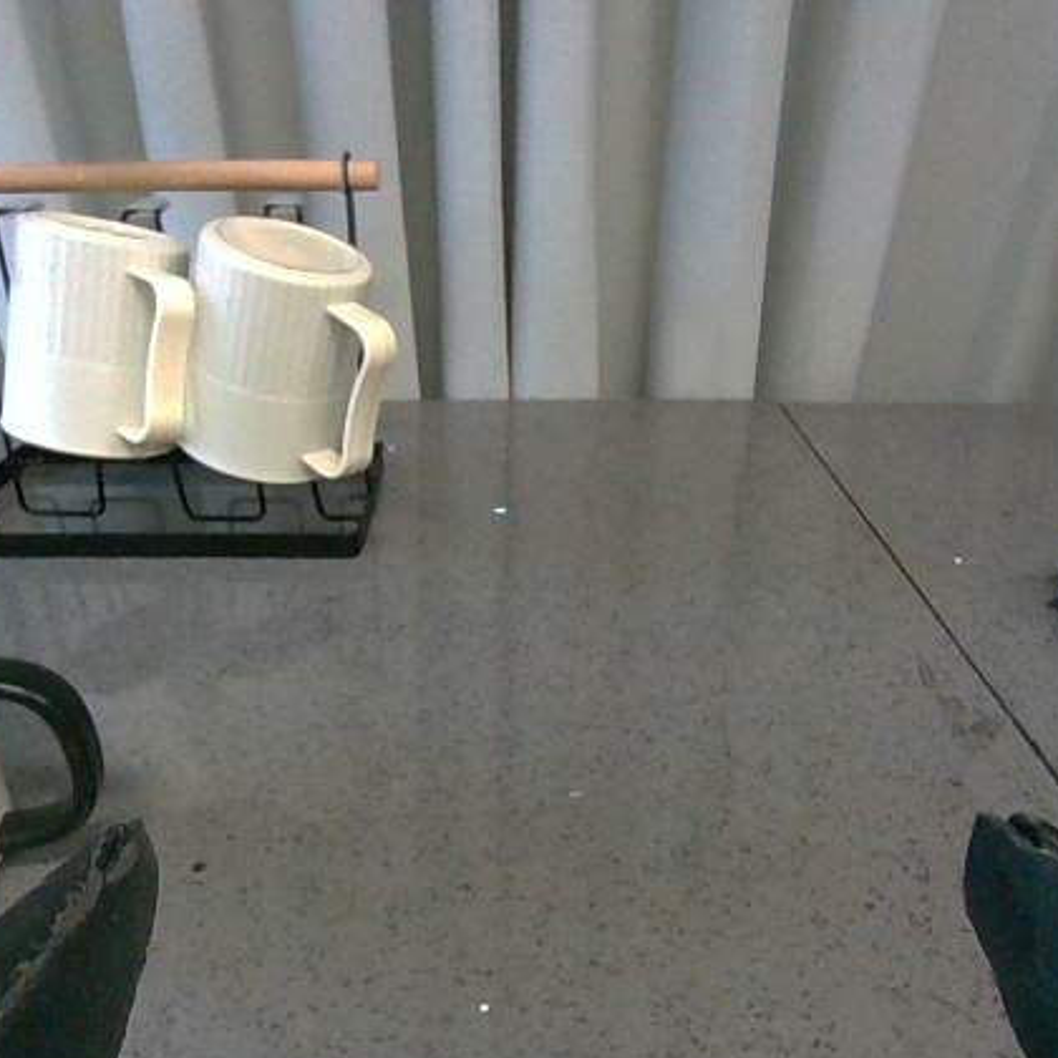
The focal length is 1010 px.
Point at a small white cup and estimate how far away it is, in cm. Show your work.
Position in the image: (99, 313)
Opposite edges: (87, 454), (108, 223)
Apparent span = √((108 − 87)² + (454 − 223)²) = 232 px
Physical span ≈ 10.1 cm
Distance = focal length × physical span / apparent span = 1010 × 10.1 / 232 = 44.0 cm
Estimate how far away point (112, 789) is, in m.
0.351
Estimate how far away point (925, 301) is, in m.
0.690
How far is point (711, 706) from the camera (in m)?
0.388
